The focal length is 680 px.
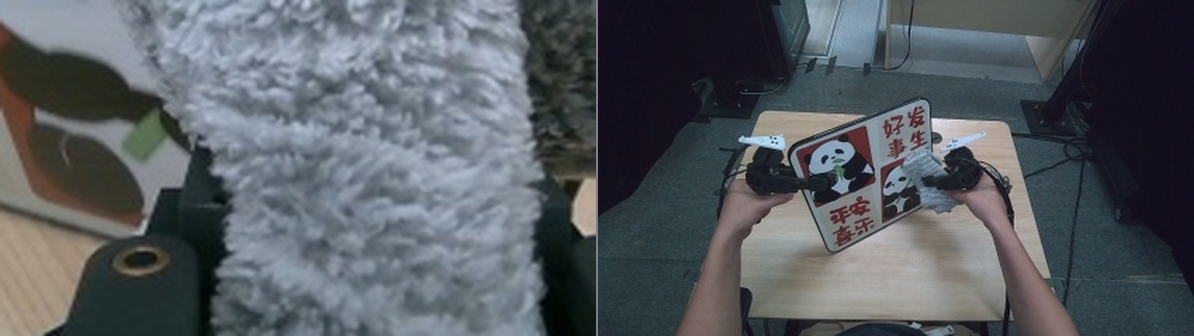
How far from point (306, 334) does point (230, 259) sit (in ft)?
0.037

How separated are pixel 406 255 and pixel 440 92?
0.053 ft

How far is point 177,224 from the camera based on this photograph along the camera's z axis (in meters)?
0.084

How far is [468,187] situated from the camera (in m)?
0.067

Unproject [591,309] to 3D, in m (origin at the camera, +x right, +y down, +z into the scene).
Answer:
(0.029, 0.014, 0.068)

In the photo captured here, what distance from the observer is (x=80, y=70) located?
0.172m

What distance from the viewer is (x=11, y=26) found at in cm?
16.6

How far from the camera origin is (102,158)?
8.01 inches

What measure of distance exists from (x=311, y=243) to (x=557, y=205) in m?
0.031

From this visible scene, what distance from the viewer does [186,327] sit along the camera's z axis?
0.065 metres

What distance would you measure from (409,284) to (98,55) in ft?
0.399

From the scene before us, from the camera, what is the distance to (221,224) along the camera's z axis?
0.078 meters

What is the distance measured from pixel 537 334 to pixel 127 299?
1.63 inches

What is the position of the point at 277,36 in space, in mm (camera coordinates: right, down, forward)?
(-2, -13, 67)

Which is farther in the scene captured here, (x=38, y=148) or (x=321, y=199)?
(x=38, y=148)

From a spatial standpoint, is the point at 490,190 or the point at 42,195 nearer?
the point at 490,190

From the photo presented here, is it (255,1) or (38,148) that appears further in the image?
(38,148)

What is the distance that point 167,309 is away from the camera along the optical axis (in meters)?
0.067

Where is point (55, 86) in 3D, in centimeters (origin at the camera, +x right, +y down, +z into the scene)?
(-6.5, -2.2, 18.1)

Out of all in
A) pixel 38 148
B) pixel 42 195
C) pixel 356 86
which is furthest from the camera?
pixel 42 195

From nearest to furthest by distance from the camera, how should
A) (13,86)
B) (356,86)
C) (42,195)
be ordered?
1. (356,86)
2. (13,86)
3. (42,195)

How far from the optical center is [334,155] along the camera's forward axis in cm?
6.7
